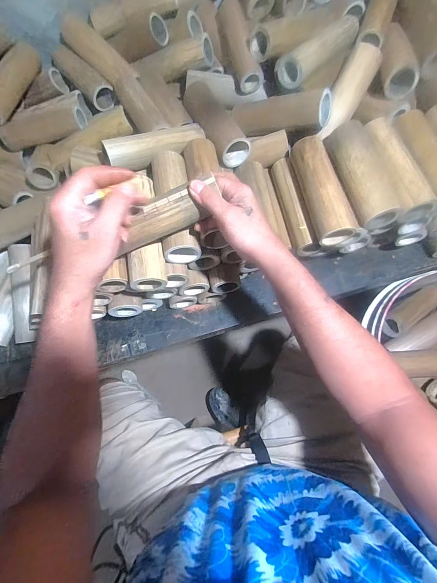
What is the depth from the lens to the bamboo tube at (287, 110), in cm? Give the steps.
Edge pixels: (233, 118), (330, 102)
True span across the line of sight: about 18.3 cm
Apparent span = sqrt((330 - 233)^2 + (118 - 102)^2) = 98 px
Focal length: about 280 px
Depth = focal length * true span / apparent span = 280 * 18.3 / 98 = 52.3 cm
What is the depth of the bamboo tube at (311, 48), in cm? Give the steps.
Edge pixels: (276, 79), (358, 25)
True span across the line of sight: about 18.0 cm
Apparent span = sqrt((358 - 276)^2 + (79 - 25)^2) = 98 px
Depth = focal length * true span / apparent span = 280 * 18.0 / 98 = 51.4 cm
